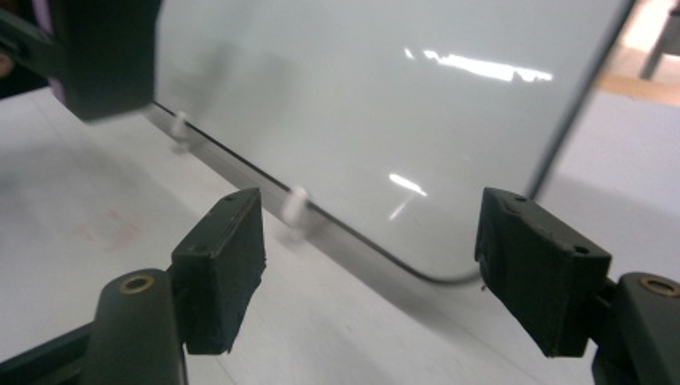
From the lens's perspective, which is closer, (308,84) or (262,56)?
(308,84)

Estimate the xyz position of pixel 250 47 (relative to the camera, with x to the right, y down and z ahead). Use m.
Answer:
(-0.067, -0.109, 0.262)

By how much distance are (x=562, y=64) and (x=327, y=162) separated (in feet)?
0.397

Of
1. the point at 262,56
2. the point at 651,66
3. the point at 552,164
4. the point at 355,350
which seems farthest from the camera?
the point at 651,66

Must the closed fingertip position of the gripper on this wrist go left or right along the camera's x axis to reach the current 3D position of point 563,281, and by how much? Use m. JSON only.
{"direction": "right", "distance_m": 0.035}

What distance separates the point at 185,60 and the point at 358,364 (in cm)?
29.9

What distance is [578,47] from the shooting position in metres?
0.136

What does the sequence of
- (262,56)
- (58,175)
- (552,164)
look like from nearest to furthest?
(552,164) < (262,56) < (58,175)

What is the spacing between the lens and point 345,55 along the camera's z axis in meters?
0.205

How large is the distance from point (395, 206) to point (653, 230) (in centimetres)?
16.0

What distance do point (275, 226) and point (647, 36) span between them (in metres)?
2.034

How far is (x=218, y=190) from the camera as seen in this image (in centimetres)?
27.3

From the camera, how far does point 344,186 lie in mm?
195

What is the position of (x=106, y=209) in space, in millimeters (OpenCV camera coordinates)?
(-180, 13, 267)

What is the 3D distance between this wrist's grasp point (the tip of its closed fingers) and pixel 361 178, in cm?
7.8

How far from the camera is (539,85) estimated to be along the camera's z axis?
14.3cm

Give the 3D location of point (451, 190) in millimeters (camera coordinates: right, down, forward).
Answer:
(51, -1, 160)

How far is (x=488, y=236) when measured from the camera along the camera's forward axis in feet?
0.308

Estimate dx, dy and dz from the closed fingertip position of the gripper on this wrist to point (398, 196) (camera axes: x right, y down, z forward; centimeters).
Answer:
(2.1, -0.4, 6.2)

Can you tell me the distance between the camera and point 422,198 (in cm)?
16.7

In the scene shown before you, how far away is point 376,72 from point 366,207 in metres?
0.074

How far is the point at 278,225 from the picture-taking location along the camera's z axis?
23.7cm

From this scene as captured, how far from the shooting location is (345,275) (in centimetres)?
20.1

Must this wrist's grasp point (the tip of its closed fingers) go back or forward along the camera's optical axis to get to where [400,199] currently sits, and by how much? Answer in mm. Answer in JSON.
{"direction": "forward", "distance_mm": 62}

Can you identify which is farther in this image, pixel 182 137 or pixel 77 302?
pixel 182 137

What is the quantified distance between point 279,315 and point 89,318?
4.31 inches

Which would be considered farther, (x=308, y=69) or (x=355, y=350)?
(x=308, y=69)
